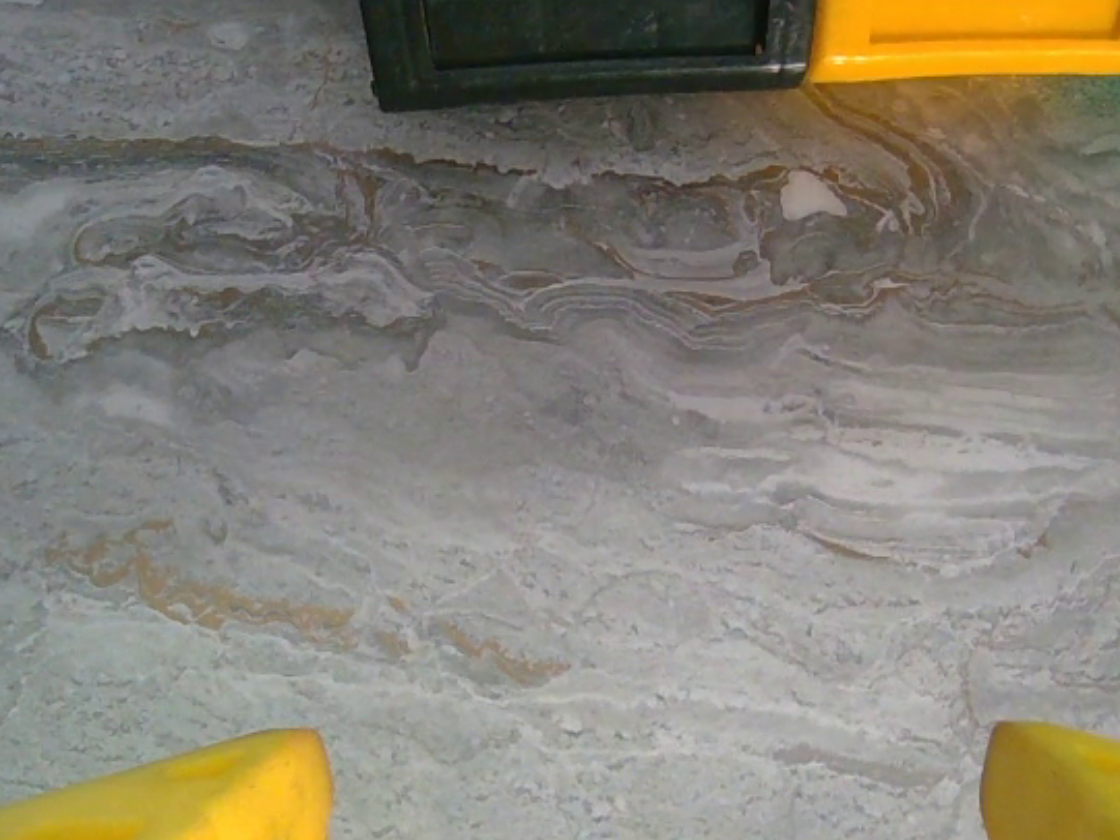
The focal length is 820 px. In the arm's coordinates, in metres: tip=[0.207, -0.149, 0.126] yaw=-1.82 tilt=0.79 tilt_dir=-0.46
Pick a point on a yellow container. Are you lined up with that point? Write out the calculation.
Yellow container: pixel (887, 21)
Where the gripper would land if it went straight down: (557, 753)
Error right in the picture ≈ 0.081 m
Error up in the picture ≈ 0.196 m
Picture right, in the arm's axes = (cos(yaw), sin(yaw)) = (cos(-1.82), sin(-1.82)) = (-0.247, -0.969)
Picture up, in the arm's axes = (-sin(yaw), cos(yaw)) = (0.969, -0.247)
Move = error right · picture right + error up · picture up = 0.081 · (-0.247, -0.969) + 0.196 · (0.969, -0.247) = (0.170, -0.127) m
New position = tip + move = (0.207, -0.149) + (0.170, -0.127) = (0.377, -0.276) m
Length of the move = √(0.170² + (-0.127)²) = 0.212 m
Lined up (within 0.02 m)? 0.212 ≥ 0.02, so no
